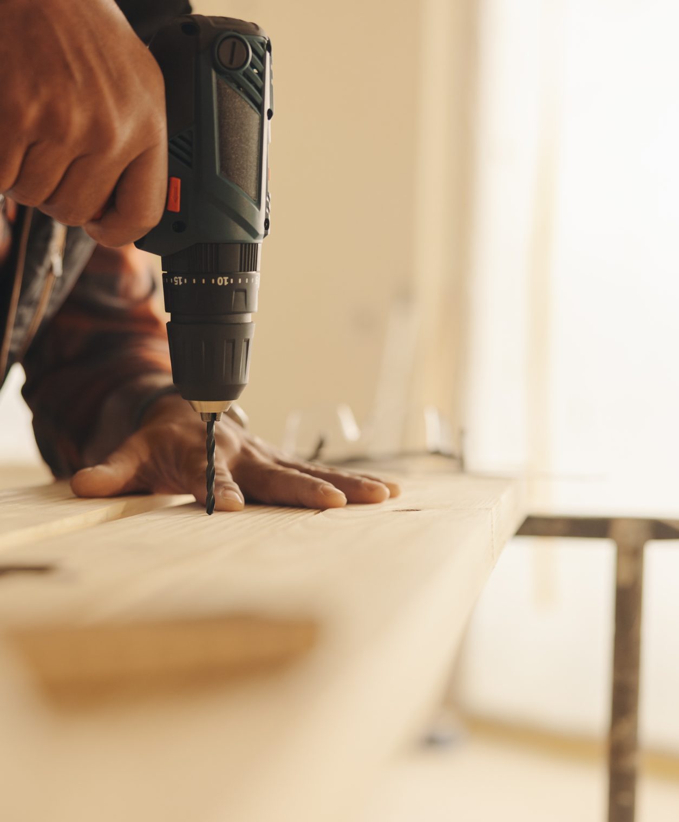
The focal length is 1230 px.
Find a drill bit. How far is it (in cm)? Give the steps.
Position in the image: (210, 464)
Opposite edges: (209, 513), (211, 413)
Apparent size = √((211 - 209)² + (513 - 413)²) = 100 px
Physical size ≈ 7.7 cm
Distance from the camera = focal length × physical size / apparent size = 1230 × 7.7 / 100 = 94.7 cm
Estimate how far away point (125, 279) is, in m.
1.333
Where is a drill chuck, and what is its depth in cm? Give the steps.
Position in the image: (212, 320)
Opposite edges: (207, 411), (215, 243)
Apparent size = √((215 - 207)² + (411 - 243)²) = 168 px
Physical size ≈ 12.9 cm
Distance from the camera = focal length × physical size / apparent size = 1230 × 12.9 / 168 = 94.4 cm
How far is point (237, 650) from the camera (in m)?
0.577
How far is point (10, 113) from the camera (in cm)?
82.4
